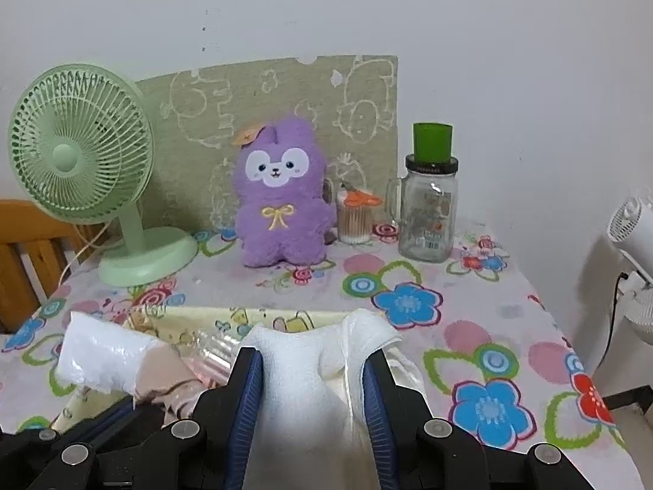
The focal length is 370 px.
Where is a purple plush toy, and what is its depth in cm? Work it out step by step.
Pixel: (284, 216)
Endpoints: (237, 193), (322, 188)
Span in pixels = √((322 - 237)² + (193 - 188)²) = 85 px
Actual span ≈ 12.0 cm
Depth = focal length × actual span / span in pixels = 370 × 12.0 / 85 = 52.2 cm
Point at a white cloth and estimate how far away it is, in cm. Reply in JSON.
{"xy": [311, 470], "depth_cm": 10.6}
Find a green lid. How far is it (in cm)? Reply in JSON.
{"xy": [431, 137], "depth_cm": 42.7}
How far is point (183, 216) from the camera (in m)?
0.644
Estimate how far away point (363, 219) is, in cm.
54.4
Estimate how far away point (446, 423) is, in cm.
7.7
